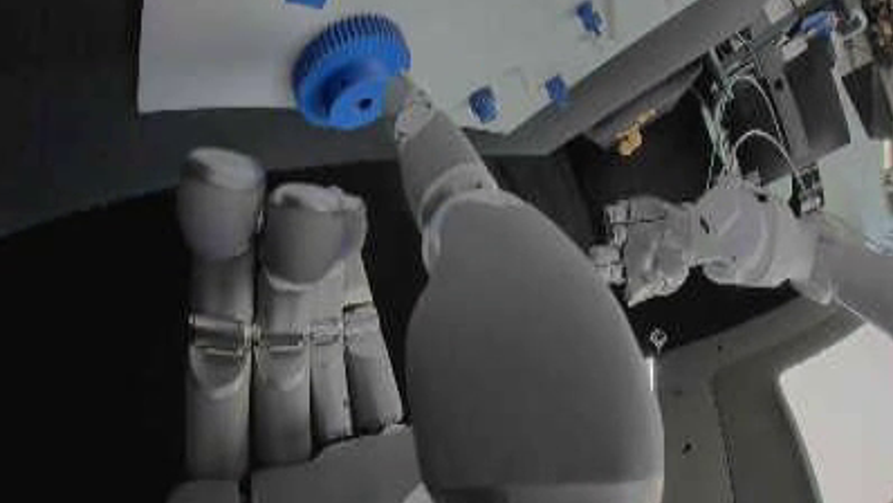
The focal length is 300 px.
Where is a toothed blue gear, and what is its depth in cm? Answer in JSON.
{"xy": [339, 81], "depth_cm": 12.5}
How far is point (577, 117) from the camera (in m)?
0.511
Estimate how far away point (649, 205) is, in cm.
31.4
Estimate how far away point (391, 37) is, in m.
0.123
